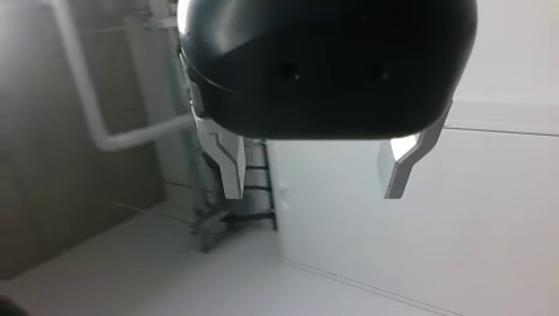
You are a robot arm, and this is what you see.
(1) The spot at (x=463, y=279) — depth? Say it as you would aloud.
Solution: One hundred thirty-two centimetres
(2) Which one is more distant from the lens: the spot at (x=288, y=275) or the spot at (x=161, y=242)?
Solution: The spot at (x=161, y=242)
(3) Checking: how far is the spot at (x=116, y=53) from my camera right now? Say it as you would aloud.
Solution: Two hundred twenty-one centimetres
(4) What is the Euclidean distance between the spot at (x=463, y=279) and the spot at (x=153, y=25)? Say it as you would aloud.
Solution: One hundred forty-seven centimetres
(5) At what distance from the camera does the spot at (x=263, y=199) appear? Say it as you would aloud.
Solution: Two hundred three centimetres
